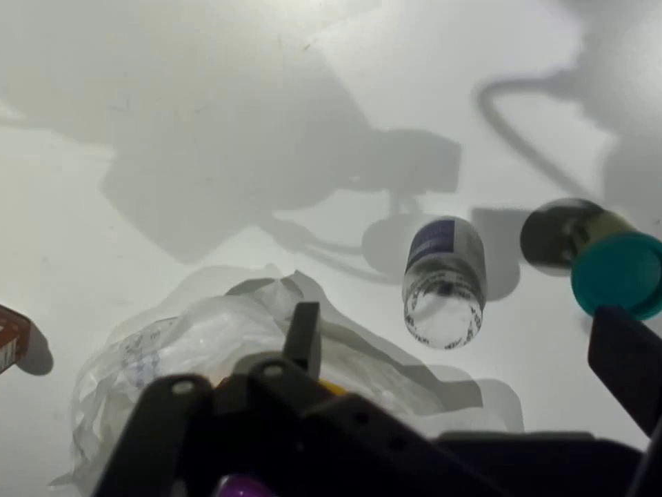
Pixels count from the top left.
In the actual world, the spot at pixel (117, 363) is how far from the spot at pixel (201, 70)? About 217 millimeters
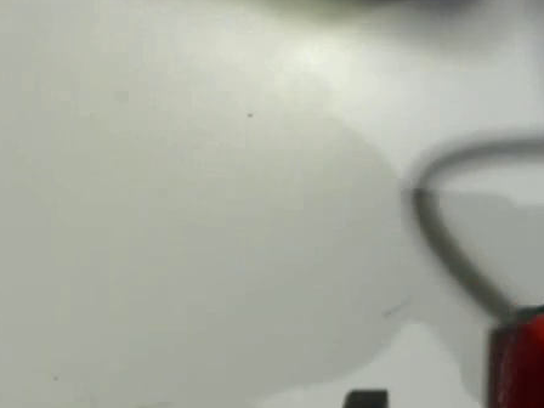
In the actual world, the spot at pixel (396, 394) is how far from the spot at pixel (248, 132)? About 87 millimeters
